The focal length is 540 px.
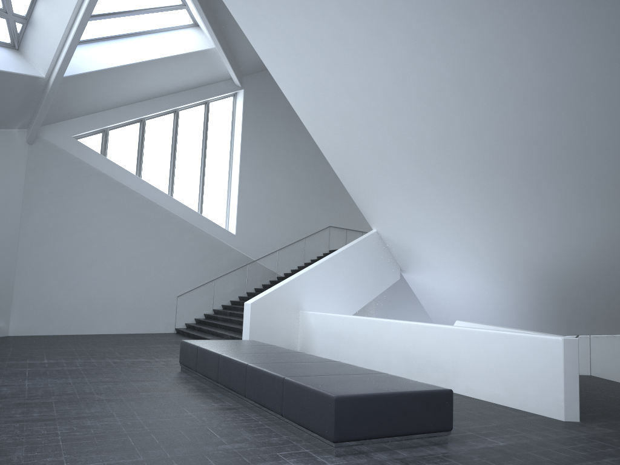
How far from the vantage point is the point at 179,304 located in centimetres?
1897

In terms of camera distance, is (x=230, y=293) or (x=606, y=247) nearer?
(x=606, y=247)

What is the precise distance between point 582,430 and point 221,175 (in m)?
16.8

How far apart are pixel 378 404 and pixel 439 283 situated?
1217 centimetres

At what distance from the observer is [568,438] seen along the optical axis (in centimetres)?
618

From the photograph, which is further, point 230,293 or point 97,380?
point 230,293

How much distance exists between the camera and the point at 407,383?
6.06 metres

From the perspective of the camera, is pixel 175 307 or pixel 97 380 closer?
pixel 97 380

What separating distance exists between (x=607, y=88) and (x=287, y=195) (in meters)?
16.7

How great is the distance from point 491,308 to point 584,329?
134 inches

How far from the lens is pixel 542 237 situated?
10.5m

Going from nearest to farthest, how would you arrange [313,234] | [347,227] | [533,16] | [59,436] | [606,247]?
[59,436] → [533,16] → [606,247] → [313,234] → [347,227]

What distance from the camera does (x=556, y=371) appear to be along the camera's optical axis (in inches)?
287

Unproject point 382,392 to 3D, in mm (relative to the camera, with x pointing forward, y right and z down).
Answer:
(5409, 729, 1613)

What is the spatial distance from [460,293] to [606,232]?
7618mm

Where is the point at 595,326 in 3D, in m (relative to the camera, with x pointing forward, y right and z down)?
(11.68, 6.21, 2.05)

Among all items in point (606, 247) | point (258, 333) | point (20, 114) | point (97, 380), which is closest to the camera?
point (97, 380)

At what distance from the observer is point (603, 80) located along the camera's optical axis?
21.8 ft

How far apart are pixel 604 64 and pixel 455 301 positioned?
1157 cm

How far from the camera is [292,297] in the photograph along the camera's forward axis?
1408 cm

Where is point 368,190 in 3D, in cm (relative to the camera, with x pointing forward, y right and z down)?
(1535, 167, -120)

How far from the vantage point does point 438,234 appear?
1409cm

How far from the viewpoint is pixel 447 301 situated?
17.8 metres
